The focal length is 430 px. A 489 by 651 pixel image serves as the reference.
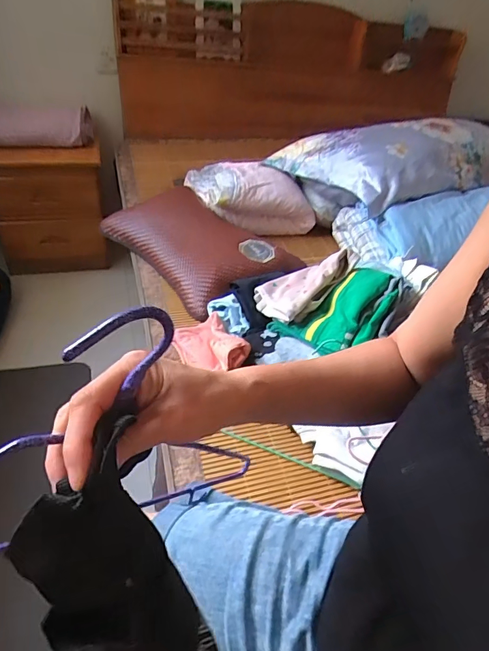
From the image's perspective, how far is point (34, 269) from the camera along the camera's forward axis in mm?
1821

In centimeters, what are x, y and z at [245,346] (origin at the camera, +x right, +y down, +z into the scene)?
(0.2, 3.6, 76.7)

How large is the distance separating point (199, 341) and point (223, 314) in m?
0.094

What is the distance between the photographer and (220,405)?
282 mm

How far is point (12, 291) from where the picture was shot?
1.611 m

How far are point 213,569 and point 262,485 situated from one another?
19.5 centimetres

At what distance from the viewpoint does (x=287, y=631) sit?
1.373 ft

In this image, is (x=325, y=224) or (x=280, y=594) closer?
(x=280, y=594)

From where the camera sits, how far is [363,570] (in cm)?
35.2

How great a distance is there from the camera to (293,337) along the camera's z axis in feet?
2.603

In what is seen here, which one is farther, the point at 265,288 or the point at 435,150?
the point at 435,150

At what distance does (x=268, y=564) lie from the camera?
1.498 feet

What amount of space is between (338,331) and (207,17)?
2.330m

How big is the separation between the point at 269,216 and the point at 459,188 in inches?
18.91

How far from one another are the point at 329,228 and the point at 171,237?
1.470 feet

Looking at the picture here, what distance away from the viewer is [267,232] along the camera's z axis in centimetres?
119.6

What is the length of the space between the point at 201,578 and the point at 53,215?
1.604 metres

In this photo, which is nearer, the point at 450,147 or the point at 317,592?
the point at 317,592

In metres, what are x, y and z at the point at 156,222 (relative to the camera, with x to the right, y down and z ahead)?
(-0.219, -0.258, 1.076)

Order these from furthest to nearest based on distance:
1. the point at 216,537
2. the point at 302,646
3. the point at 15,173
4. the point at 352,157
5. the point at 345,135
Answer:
the point at 15,173
the point at 345,135
the point at 352,157
the point at 216,537
the point at 302,646

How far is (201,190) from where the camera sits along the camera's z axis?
4.057 feet

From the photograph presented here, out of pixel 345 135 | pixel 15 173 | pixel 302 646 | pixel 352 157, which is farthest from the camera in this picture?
pixel 15 173

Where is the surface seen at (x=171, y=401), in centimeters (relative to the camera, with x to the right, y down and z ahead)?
(-4.5, 4.6, 26.3)
